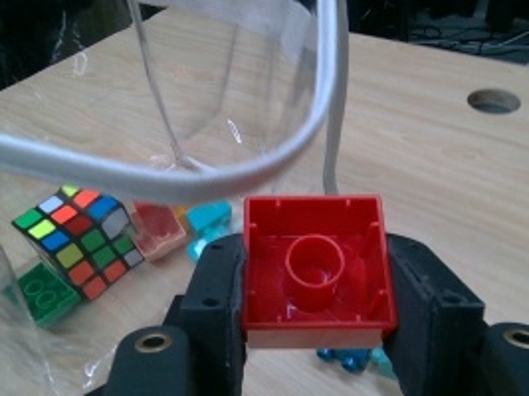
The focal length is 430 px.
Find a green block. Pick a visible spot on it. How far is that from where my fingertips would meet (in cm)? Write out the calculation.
Where the fingertips would meet: at (308, 271), depth ≈ 11.2 cm
Green block: at (44, 294), depth ≈ 28.6 cm
Ahead = object depth − fingertip depth = 28.6 − 11.2 = 17.4 cm
Right of the fingertips ≈ -16.2 cm
Down from the fingertips ≈ 2.8 cm
Total distance = √(ahead² + right² + down²) = √(17.4² + (-16.2)² + 2.8²) = 23.9 cm
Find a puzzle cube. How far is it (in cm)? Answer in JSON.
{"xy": [78, 240], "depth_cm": 27.6}
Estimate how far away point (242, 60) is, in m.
0.545
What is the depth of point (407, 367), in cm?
8.4
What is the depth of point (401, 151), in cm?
38.7
